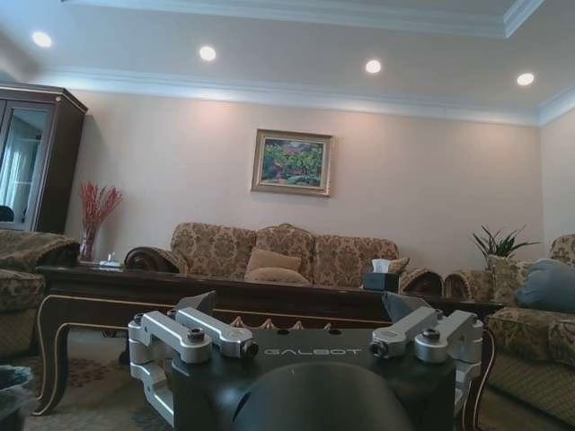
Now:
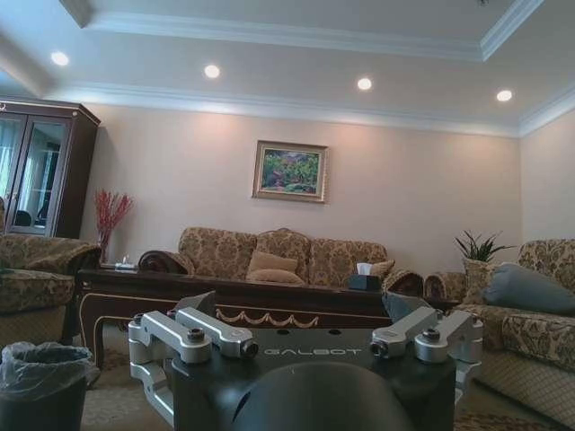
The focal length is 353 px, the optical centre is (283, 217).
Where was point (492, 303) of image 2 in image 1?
[528, 305]
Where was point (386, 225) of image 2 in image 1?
[396, 221]
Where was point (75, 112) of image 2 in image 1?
[58, 97]
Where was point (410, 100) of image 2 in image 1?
[421, 85]
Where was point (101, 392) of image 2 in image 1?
[63, 418]
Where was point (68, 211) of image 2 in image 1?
[51, 205]
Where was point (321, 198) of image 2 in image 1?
[325, 192]
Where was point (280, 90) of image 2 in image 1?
[282, 74]
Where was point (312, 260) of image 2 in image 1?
[316, 258]
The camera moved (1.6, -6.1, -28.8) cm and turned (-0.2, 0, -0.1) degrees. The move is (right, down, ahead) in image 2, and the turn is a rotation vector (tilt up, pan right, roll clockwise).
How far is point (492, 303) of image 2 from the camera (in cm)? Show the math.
Match in image 1: (528, 305)
Lens distortion: small
With the camera's turn undone = (528, 305) rotated by (0.2, 0, 0.1) degrees = (528, 304)
Parallax in x = 528 - 492 = 36 px
Pixels from centre = 528 - 283 = 245 px
Depth = (focal length · move right - pixels from centre · move ahead) / parallax = (353 · 1.6 - 245 · (-28.8)) / 36 = (564.8 - (-7056)) / 36 = 7620.8 / 36 = 211.7 cm
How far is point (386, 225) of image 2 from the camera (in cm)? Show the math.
Match in image 1: (396, 221)
Lens distortion: small
With the camera's turn undone = (396, 221) rotated by (0.2, 0, 0.1) degrees = (396, 220)
Parallax in x = 396 - 386 = 10 px
Pixels from centre = 396 - 283 = 113 px
Depth = (focal length · move right - pixels from centre · move ahead) / parallax = (353 · 1.6 - 113 · (-28.8)) / 10 = (564.8 - (-3254.4)) / 10 = 3819.2 / 10 = 381.9 cm
